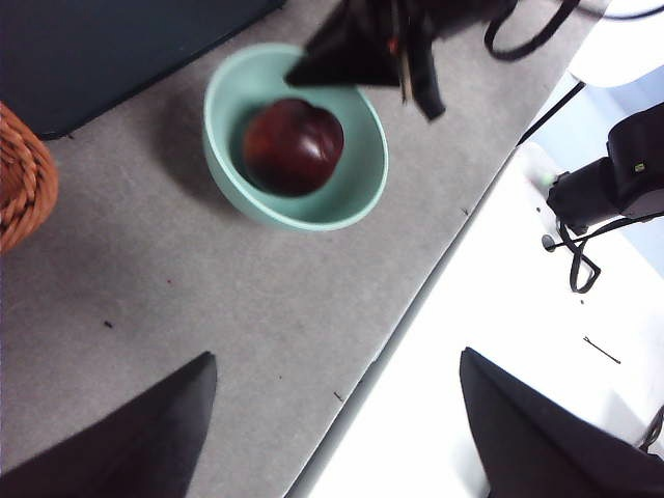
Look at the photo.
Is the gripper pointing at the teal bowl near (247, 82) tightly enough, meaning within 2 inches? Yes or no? no
